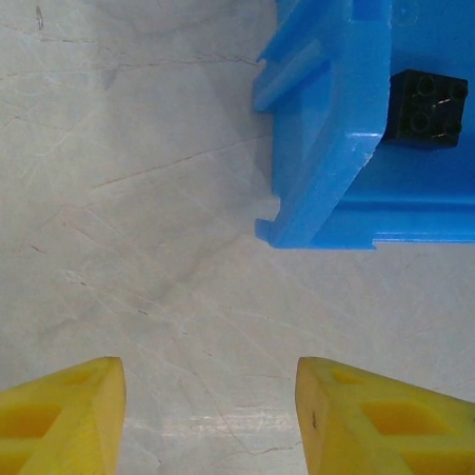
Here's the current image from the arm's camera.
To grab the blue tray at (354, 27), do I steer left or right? right
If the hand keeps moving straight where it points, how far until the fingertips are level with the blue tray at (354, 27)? roughly 3.5 cm
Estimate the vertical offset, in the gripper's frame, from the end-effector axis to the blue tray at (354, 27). up by 7.1 cm
